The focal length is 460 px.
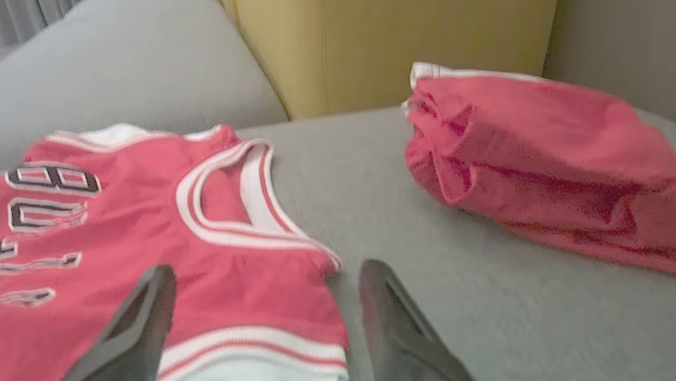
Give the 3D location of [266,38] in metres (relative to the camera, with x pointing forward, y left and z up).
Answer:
(0.791, 0.123, 0.254)

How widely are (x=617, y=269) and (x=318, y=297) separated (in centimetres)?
14.9

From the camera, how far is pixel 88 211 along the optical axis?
0.260 metres

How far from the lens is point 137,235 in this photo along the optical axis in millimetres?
249

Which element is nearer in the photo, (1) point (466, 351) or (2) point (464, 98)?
(1) point (466, 351)

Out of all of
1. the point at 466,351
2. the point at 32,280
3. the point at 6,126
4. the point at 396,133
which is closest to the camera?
the point at 466,351

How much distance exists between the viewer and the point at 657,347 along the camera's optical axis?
0.201m

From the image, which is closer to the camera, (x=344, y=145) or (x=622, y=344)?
(x=622, y=344)

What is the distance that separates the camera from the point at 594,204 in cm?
24.3

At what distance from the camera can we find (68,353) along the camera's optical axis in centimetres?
17.1

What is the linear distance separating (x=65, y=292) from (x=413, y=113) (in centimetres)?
24.1

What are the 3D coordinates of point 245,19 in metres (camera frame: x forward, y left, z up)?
(1.098, 0.219, 0.398)

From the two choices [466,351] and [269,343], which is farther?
[466,351]

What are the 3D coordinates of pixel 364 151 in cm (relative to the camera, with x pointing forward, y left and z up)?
(35.6, -1.9, 2.8)

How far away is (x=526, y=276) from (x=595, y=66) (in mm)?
444

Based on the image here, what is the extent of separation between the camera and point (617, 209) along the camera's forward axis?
23.9cm

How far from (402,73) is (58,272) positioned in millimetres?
454

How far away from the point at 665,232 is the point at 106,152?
1.174ft

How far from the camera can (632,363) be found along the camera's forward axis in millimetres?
193

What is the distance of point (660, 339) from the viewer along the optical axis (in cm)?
20.4

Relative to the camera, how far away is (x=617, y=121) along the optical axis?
321 mm

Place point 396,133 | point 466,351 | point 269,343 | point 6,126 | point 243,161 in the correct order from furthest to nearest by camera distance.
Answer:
point 6,126 → point 396,133 → point 243,161 → point 466,351 → point 269,343

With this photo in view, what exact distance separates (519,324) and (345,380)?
83mm
